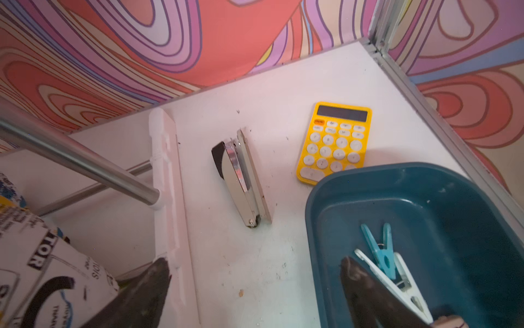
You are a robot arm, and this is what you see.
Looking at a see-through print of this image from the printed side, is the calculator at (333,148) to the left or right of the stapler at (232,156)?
Right.
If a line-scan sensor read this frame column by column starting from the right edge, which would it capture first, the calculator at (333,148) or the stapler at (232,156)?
The calculator.
